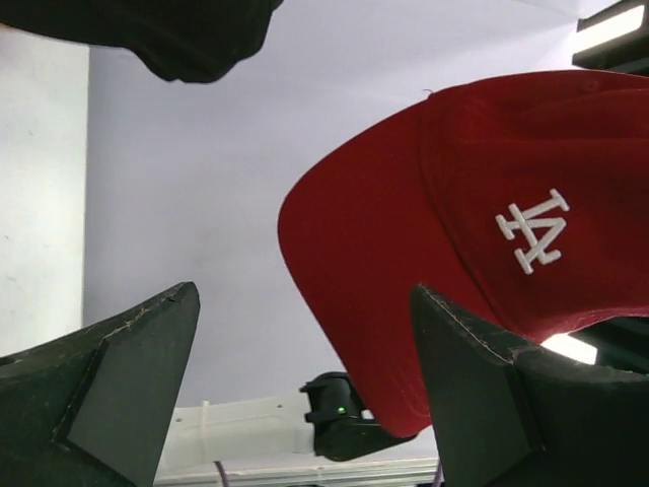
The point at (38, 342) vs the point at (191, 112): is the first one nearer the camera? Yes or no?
yes
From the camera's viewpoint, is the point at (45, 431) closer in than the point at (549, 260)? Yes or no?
yes
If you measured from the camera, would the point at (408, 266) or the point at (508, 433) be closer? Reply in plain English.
The point at (508, 433) is in front.
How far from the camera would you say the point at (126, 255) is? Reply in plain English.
Close to 0.705 m.
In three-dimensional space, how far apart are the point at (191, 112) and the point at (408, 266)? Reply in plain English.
0.629 m or so.
